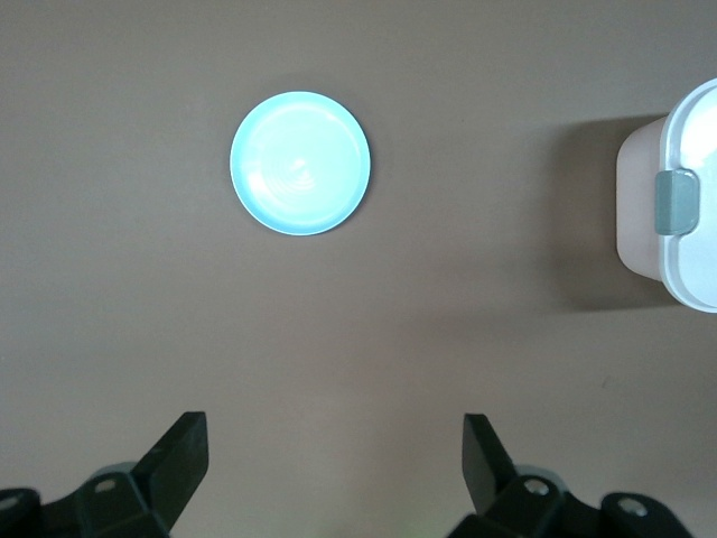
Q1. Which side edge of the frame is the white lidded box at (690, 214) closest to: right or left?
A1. Right.

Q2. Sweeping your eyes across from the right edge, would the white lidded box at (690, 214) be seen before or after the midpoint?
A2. Before.

